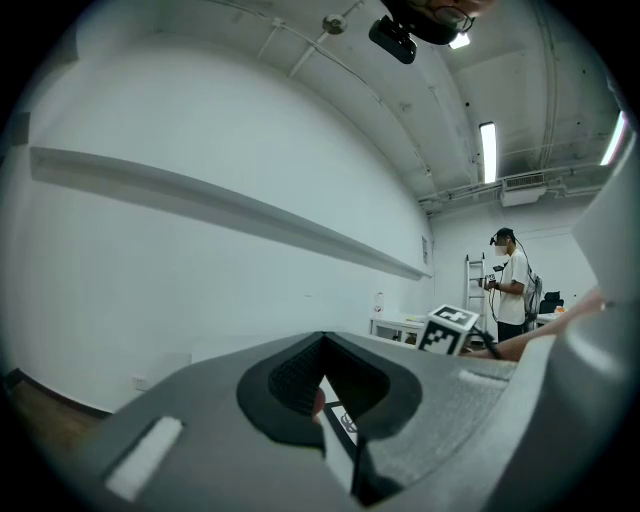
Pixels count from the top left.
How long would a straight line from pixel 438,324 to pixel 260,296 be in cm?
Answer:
87.2
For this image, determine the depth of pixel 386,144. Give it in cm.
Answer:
172.8
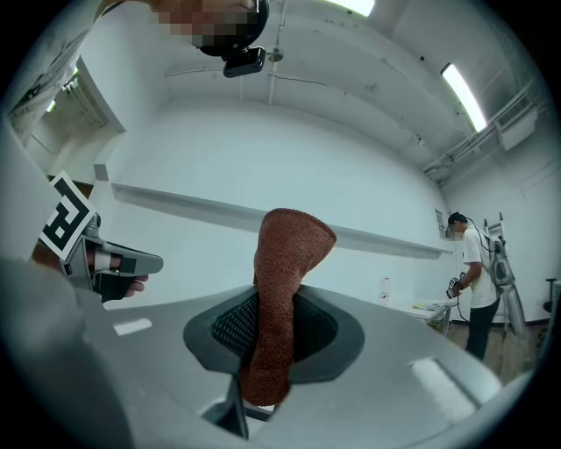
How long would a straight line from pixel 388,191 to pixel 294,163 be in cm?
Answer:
119.3
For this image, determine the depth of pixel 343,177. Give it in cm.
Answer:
124.7
